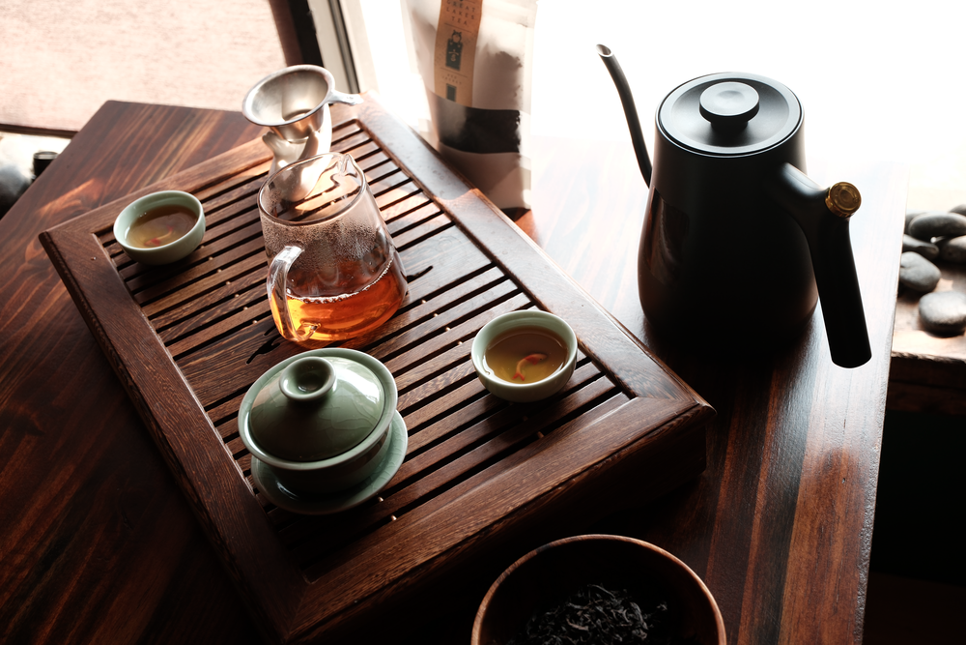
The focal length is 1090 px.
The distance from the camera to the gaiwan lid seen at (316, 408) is 620 mm.
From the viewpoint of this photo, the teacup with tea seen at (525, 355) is 727 mm away.
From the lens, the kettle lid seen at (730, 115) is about 655 mm away.
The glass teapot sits 735 mm from the camera.
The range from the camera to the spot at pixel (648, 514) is 707 mm.
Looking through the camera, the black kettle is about 679 mm away.
